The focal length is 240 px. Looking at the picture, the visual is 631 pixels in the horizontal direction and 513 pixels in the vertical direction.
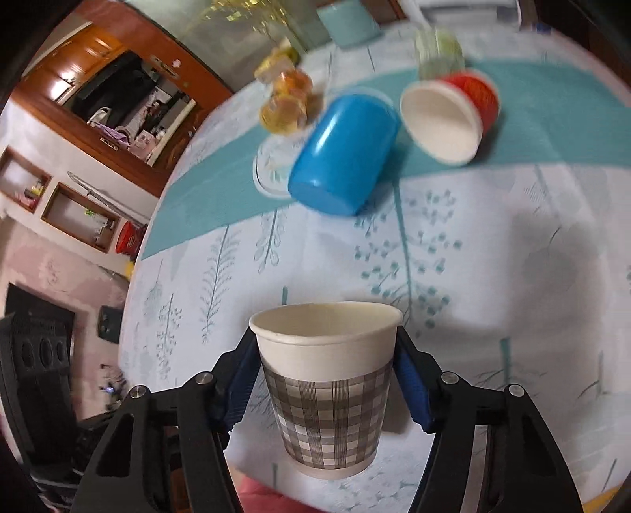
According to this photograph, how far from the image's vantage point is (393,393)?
5.46 inches

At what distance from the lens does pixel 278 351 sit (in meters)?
0.086

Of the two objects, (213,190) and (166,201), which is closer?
(213,190)

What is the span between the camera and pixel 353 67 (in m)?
0.321

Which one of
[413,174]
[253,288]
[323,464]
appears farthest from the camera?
[253,288]

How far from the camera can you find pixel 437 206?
0.550ft

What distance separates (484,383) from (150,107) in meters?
2.181

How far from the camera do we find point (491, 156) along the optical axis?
155mm

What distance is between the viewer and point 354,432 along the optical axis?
8.9 centimetres

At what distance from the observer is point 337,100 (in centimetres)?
17.6

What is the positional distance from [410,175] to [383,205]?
38 mm

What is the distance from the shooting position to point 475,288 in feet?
0.444

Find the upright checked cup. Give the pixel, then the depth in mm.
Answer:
[329, 390], 83 mm

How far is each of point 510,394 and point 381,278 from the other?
12.1 cm

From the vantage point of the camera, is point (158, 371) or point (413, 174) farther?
point (158, 371)

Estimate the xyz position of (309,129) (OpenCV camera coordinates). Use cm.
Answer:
(-2.3, -19.5, 29.0)

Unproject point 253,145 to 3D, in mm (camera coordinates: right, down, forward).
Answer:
(-123, -215, 358)

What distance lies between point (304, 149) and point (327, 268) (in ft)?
0.329
